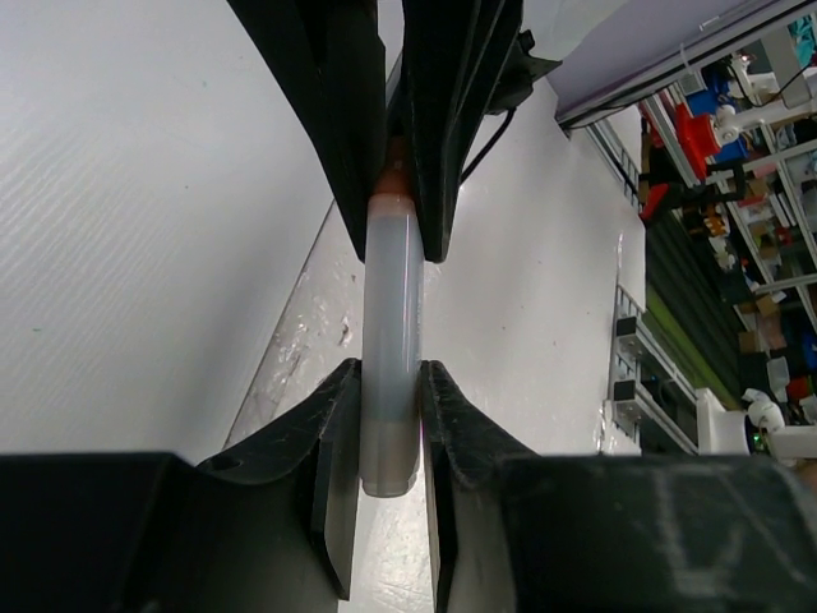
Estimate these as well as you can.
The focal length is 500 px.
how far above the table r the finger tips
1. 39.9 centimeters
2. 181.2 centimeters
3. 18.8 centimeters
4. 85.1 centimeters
3

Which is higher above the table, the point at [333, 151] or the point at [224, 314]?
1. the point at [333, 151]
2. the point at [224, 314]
1

